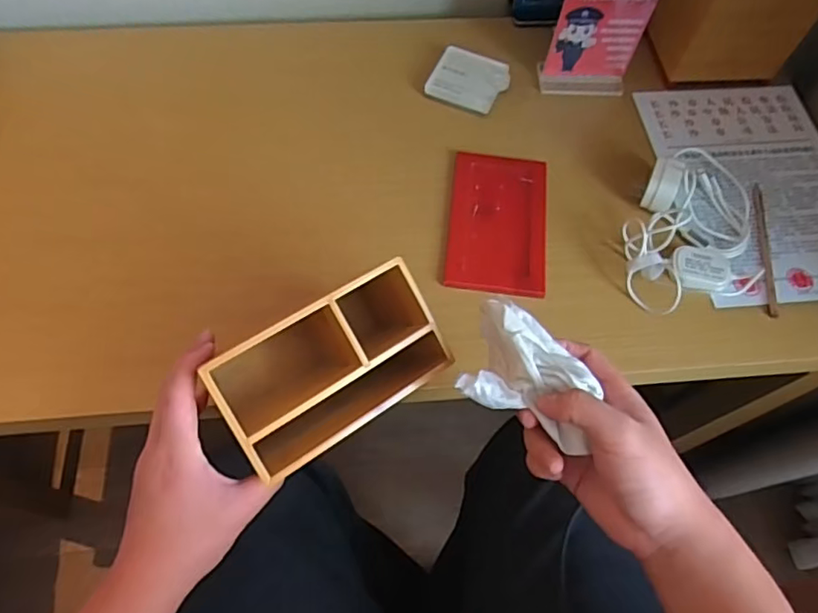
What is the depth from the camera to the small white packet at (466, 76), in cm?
65.5
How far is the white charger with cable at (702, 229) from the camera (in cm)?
57.5
